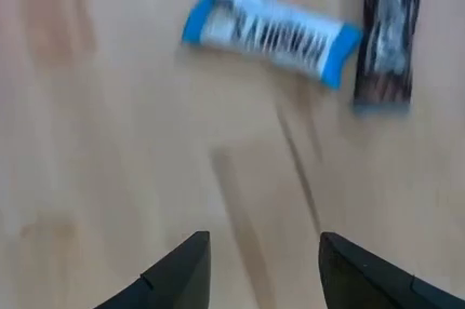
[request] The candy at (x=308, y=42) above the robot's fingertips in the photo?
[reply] yes
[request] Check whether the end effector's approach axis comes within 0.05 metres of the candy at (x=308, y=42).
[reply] no
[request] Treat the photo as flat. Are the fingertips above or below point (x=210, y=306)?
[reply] above
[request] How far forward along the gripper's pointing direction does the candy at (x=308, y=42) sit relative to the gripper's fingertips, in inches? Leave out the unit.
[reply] 3.9
